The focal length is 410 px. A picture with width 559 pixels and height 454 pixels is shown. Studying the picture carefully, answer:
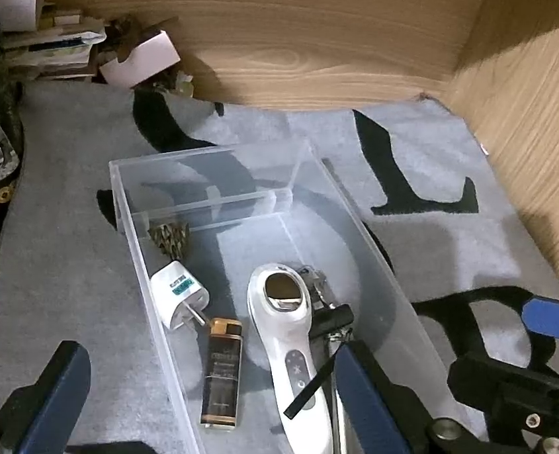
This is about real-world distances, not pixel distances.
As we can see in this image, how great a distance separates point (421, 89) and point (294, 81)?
0.219 metres

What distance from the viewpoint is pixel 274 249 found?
0.346 metres

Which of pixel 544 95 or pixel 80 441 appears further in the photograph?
pixel 544 95

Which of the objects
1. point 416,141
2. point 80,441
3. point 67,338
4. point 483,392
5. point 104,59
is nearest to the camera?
point 483,392

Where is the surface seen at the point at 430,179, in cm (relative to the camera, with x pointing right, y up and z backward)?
(18.6, 5.7, -46.9)

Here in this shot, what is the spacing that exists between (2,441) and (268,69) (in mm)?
478

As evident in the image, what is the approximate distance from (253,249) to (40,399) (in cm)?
26.9

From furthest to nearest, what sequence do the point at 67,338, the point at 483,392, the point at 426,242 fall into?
the point at 426,242, the point at 67,338, the point at 483,392

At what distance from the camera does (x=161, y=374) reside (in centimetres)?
25.3

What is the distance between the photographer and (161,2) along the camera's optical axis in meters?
0.360

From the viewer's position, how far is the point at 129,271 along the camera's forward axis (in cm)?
29.7

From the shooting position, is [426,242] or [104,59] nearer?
[104,59]

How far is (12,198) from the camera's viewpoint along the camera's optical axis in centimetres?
25.6

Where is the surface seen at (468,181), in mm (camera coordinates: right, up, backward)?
(247, 60, -486)

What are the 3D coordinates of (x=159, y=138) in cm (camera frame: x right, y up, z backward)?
(-10.9, 8.2, -35.6)

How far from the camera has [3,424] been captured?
0.063 m

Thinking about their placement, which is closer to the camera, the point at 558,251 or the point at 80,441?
the point at 80,441

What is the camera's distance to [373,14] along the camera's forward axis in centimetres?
45.3

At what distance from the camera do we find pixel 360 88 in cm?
54.2

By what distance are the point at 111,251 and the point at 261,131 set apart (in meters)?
0.206

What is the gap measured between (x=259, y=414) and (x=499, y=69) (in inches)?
20.46

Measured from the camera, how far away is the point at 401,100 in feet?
1.892
